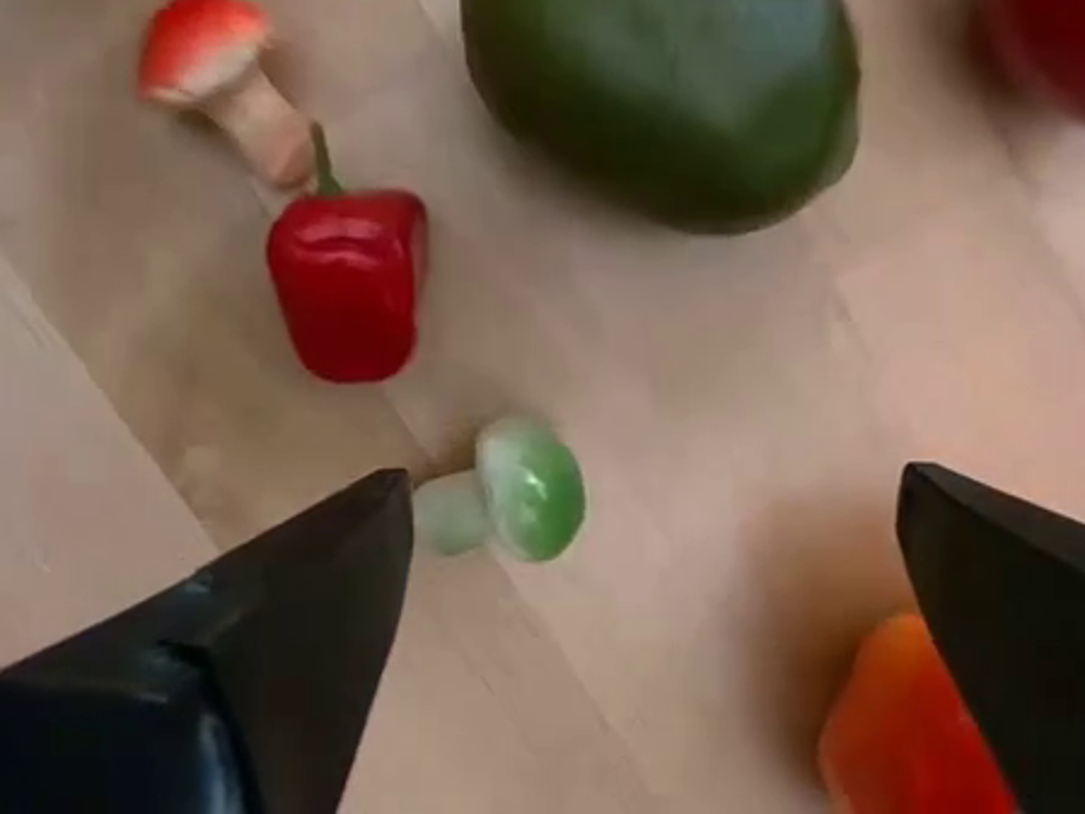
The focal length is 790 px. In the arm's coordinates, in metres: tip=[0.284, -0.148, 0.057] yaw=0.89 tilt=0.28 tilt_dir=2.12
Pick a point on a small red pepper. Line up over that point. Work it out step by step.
Small red pepper: pixel (349, 235)
Where the gripper would land: (593, 435)
Error right in the picture ≈ -0.046 m
Error up in the picture ≈ 0.041 m
Picture right, in the arm's axes = (cos(yaw), sin(yaw)) = (cos(0.89), sin(0.89)) = (0.629, 0.777)
Picture up, in the arm's axes = (-sin(yaw), cos(yaw)) = (-0.777, 0.629)
Move = error right × picture right + error up × picture up = -0.046 × (0.629, 0.777) + 0.041 × (-0.777, 0.629) = (-0.061, -0.010) m
Goal = tip + move = (0.284, -0.148) + (-0.061, -0.010) = (0.223, -0.158) m
Distance to move = √((-0.061)² + (-0.010)²) = 0.062 m
Lined up before the move (within 0.02 m)? 0.062 ≥ 0.02, so no
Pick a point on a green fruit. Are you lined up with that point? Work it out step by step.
Green fruit: pixel (660, 54)
Where the gripper would land: (593, 435)
Error right in the picture ≈ 0.004 m
Error up in the picture ≈ 0.068 m
Picture right, in the arm's axes = (cos(yaw), sin(yaw)) = (cos(0.89), sin(0.89)) = (0.629, 0.777)
Picture up, in the arm's axes = (-sin(yaw), cos(yaw)) = (-0.777, 0.629)
Move = error right × picture right + error up × picture up = 0.004 × (0.629, 0.777) + 0.068 × (-0.777, 0.629) = (-0.050, 0.046) m
Goal = tip + move = (0.284, -0.148) + (-0.050, 0.046) = (0.234, -0.102) m
Distance to move = √((-0.050)² + 0.046²) = 0.068 m
Lined up (within 0.02 m)? 0.068 ≥ 0.02, so no
